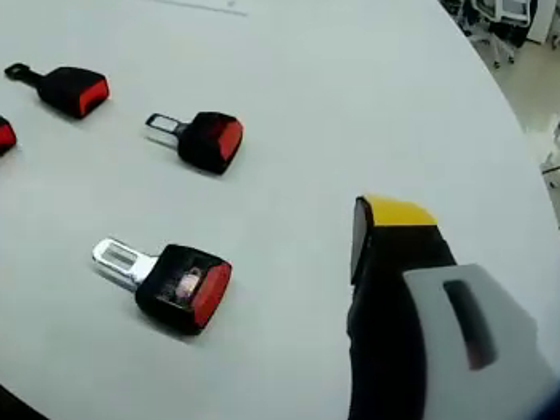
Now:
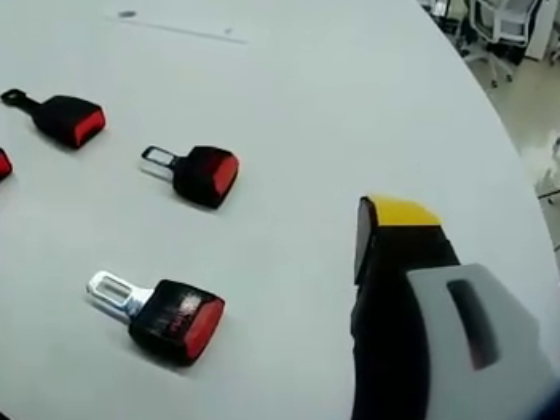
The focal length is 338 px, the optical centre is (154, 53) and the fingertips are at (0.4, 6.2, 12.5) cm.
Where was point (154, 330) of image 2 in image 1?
[161, 296]
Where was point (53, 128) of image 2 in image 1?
[57, 99]
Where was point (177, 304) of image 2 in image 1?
[184, 268]
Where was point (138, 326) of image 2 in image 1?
[144, 293]
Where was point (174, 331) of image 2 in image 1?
[181, 297]
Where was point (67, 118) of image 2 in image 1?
[71, 89]
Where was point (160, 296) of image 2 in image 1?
[166, 261]
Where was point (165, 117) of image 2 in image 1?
[168, 86]
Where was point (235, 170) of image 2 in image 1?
[239, 135]
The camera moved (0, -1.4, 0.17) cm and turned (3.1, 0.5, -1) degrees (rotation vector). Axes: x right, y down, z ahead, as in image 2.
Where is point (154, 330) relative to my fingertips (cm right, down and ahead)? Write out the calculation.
In image 1: (161, 296)
Lens distortion: too large to triangulate
Estimated depth ~ 14.5 cm
Right of the camera ~ 0.0 cm
Down from the camera ~ 15.9 cm
From the fingertips = (right, down, depth) - fingertips = (0.0, 15.9, 14.5) - (0.4, 6.2, 12.5) = (-0.4, 9.7, 2.0) cm
Between the fingers? no
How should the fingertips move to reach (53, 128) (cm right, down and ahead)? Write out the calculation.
In image 1: (57, 99)
Lens distortion: too large to triangulate
Estimated depth ~ 33.8 cm
Right of the camera ~ -10.6 cm
Down from the camera ~ 7.9 cm
From the fingertips = (right, down, depth) - fingertips = (-10.6, 7.9, 33.8) - (0.4, 6.2, 12.5) = (-11.0, 1.7, 21.3) cm
Between the fingers? no
